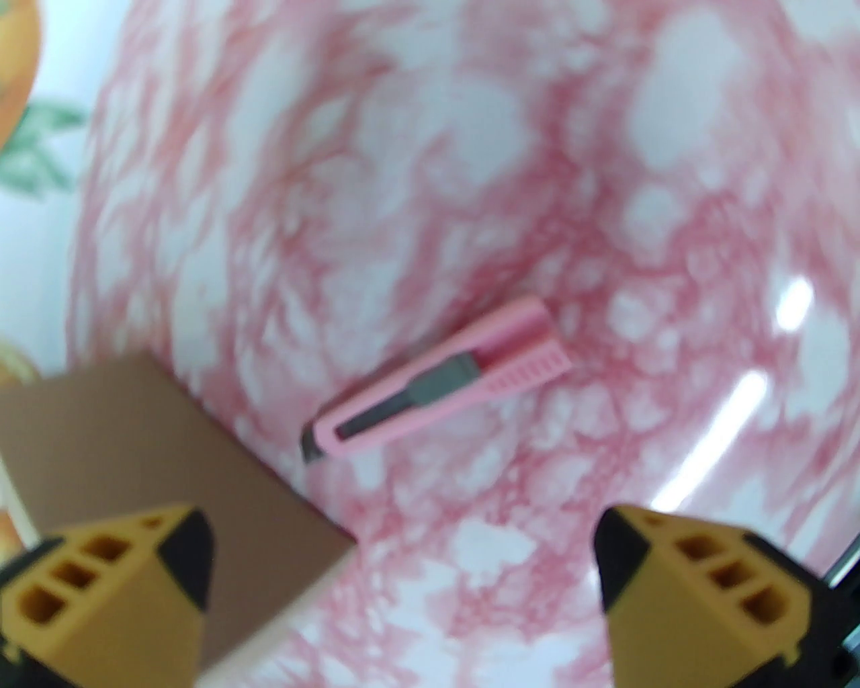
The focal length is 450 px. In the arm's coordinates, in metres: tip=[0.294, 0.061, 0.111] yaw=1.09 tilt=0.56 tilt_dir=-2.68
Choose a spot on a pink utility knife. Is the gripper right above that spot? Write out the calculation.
Pink utility knife: pixel (508, 352)
Where the gripper would land: (525, 399)
Error right in the image: about -0.007 m
Error up in the image: about 0.021 m
Image right, in the arm's axes = (cos(yaw), sin(yaw)) = (cos(1.09), sin(1.09)) = (0.462, 0.887)
Image up, in the arm's axes = (-sin(yaw), cos(yaw)) = (-0.887, 0.462)
Move = error right * image right + error up * image up = -0.007 * (0.462, 0.887) + 0.021 * (-0.887, 0.462) = (-0.022, 0.003) m
New position = tip + move = (0.294, 0.061) + (-0.022, 0.003) = (0.272, 0.064) m
Distance to move = sqrt((-0.022)^2 + 0.003^2) = 0.022 m
Lined up (within 0.02 m)? 0.022 >= 0.02, so no
